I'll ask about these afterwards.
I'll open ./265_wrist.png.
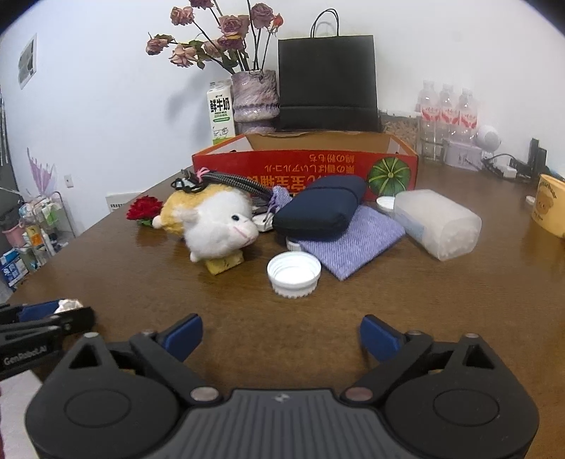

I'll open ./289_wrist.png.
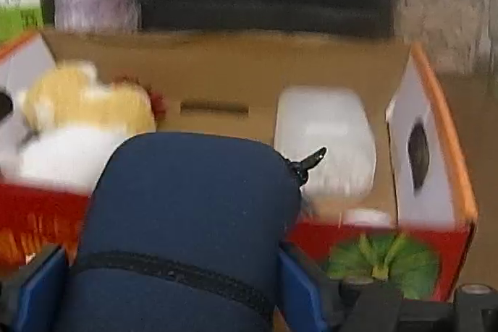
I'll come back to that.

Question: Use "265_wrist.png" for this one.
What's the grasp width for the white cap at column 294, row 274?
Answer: Approximately 4.1 cm.

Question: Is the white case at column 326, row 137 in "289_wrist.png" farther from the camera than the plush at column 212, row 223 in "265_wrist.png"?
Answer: Yes.

